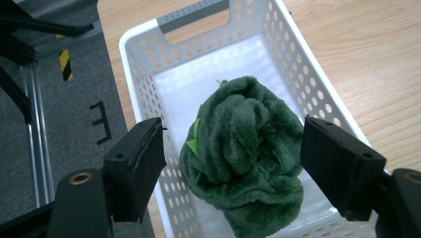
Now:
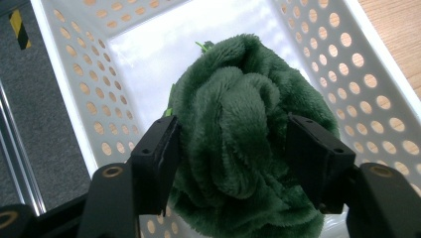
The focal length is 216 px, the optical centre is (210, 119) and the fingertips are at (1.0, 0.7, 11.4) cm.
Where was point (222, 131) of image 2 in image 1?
[230, 126]
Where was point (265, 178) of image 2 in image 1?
[257, 167]
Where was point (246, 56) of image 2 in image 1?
[248, 89]
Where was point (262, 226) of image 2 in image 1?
[254, 201]
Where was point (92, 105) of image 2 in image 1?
[148, 116]
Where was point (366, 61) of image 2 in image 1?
[324, 96]
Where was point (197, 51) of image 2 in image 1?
[217, 86]
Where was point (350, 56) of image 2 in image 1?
[316, 92]
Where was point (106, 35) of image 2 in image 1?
[154, 72]
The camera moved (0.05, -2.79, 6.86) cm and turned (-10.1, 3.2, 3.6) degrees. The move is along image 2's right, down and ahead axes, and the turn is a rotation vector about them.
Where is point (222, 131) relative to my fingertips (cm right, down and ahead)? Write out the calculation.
Same point in image 1: (230, 126)
Lens distortion: small
Corrected for the turn = (230, 126) rotated by (10.1, -3.2, -3.6) degrees = (217, 87)
Disparity in y = 87 − 131 = -44 px
Pixels from centre = 87 − 119 = -32 px
Depth = (focal length × move down − pixels from centre × move ahead) / disparity = (216 × (-2.79) − (-32) × 6.86) / (-44) = (-602.64 − (-219.52)) / (-44) = -383.12 / (-44) = 8.7 cm
Right of the camera = (x − centre x) × depth / focal length = (222 − 210) × 8.7 / 216 = 0.5 cm
Down from the camera = (y − centre y) × depth / focal length = (131 − 119) × 8.7 / 216 = 0.5 cm
From the fingertips = (right, down, depth) − fingertips = (0.5, 0.5, 8.7) − (1.0, 0.7, 11.4) = (-0.5, -0.2, -2.7) cm
Would closing now pinch that exact spot? maybe
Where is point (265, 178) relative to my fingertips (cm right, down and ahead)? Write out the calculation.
Same point in image 1: (257, 167)
Lens distortion: small
Corrected for the turn = (257, 167) rotated by (10.1, -3.2, -3.6) degrees = (245, 125)
Disparity in y = 125 − 178 = -53 px
Pixels from centre = 125 − 119 = 6 px
Depth = (focal length × move down − pixels from centre × move ahead) / disparity = (216 × (-2.79) − 6 × 6.86) / (-53) = (-602.64 − 41.16) / (-53) = -643.8 / (-53) = 12.1 cm
Right of the camera = (x − centre x) × depth / focal length = (265 − 210) × 12.1 / 216 = 3.1 cm
Down from the camera = (y − centre y) × depth / focal length = (178 − 119) × 12.1 / 216 = 3.3 cm
From the fingertips = (right, down, depth) − fingertips = (3.1, 3.3, 12.1) − (1.0, 0.7, 11.4) = (2.1, 2.6, 0.7) cm
Would closing now pinch that exact spot? no
